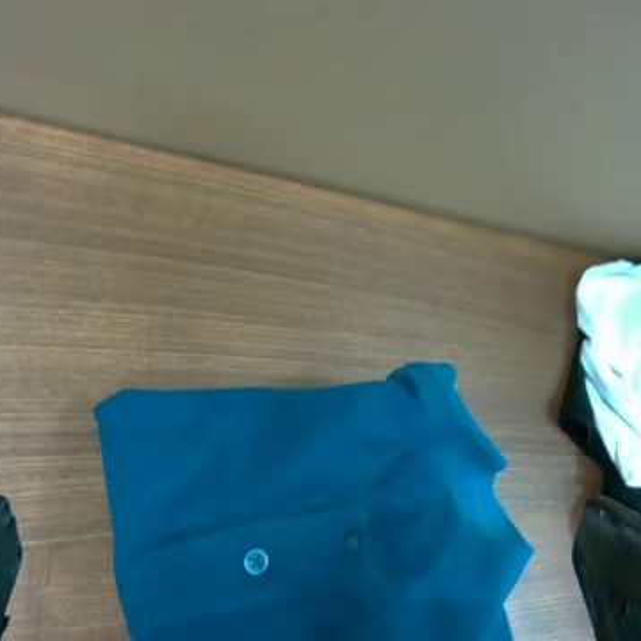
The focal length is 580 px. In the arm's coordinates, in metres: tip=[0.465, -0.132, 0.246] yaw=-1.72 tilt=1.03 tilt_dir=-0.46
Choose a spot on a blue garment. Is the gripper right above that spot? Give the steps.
Blue garment: pixel (310, 522)
Where the gripper would land: (71, 599)
Offset right in the picture ≈ 0.132 m
Offset up in the picture ≈ 0.048 m
Picture right, in the arm's axes = (cos(yaw), sin(yaw)) = (cos(-1.72), sin(-1.72)) = (-0.149, -0.989)
Picture up, in the arm's axes = (-sin(yaw), cos(yaw)) = (0.989, -0.149)
Move = offset right × picture right + offset up × picture up = 0.132 × (-0.149, -0.989) + 0.048 × (0.989, -0.149) = (0.028, -0.138) m
New position = tip + move = (0.465, -0.132) + (0.028, -0.138) = (0.493, -0.270) m
Distance to move = √(0.028² + (-0.138)²) = 0.141 m
Lined up (within 0.02 m)? 0.141 ≥ 0.02, so no
